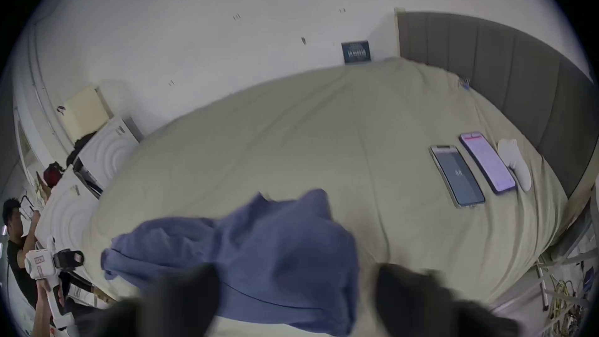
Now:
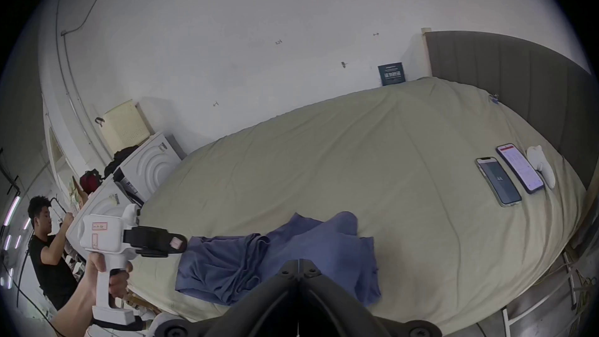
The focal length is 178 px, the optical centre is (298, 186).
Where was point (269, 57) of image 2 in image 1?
[226, 33]
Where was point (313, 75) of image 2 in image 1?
[271, 51]
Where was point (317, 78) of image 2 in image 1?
[275, 54]
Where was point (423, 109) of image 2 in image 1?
[380, 89]
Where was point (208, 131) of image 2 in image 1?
[163, 111]
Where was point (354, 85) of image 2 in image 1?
[314, 62]
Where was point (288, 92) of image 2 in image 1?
[244, 69]
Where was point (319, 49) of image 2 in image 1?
[280, 24]
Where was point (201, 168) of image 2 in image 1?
[153, 151]
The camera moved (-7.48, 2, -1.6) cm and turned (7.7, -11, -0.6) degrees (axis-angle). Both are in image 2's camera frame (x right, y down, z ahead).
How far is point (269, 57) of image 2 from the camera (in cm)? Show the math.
In image 1: (226, 33)
Lens distortion: too large to triangulate
Depth ≈ 98.1 cm
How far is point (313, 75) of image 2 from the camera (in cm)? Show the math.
In image 1: (271, 51)
Lens distortion: too large to triangulate
Depth ≈ 104.1 cm
